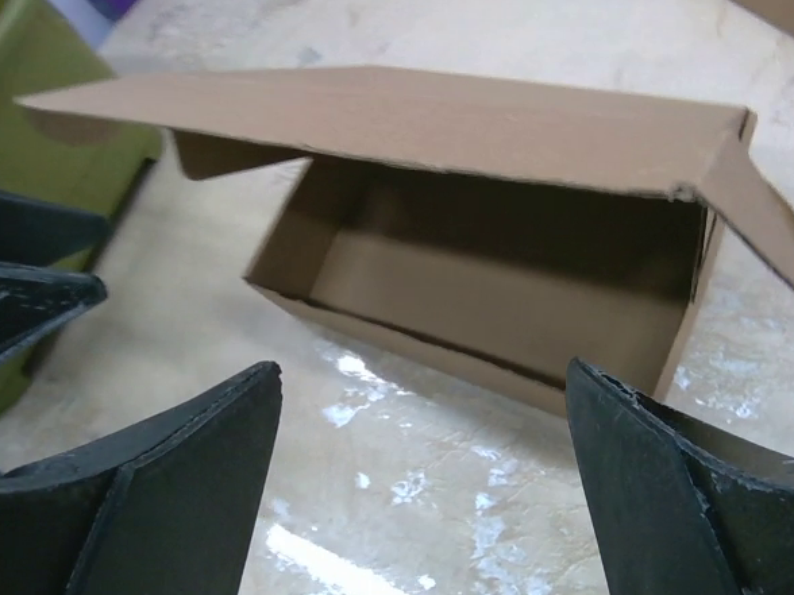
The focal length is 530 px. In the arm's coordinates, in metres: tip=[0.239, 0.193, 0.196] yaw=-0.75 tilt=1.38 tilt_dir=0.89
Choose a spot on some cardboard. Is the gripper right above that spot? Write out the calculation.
Cardboard: at (493, 231)
Going straight down, the gripper lands at: (531, 481)
Gap right in the picture ≈ -0.009 m
Gap up in the picture ≈ 0.168 m
Picture right, in the arm's axes = (cos(yaw), sin(yaw)) = (cos(-0.75), sin(-0.75)) = (0.732, -0.682)
Picture up, in the arm's axes = (-sin(yaw), cos(yaw)) = (0.682, 0.732)
Move = gap right × picture right + gap up × picture up = -0.009 × (0.732, -0.682) + 0.168 × (0.682, 0.732) = (0.108, 0.129) m
New position = tip + move = (0.239, 0.193) + (0.108, 0.129) = (0.347, 0.322) m
Length of the move = √(0.108² + 0.129²) = 0.168 m
Lined up (within 0.02 m)? 0.168 ≥ 0.02, so no
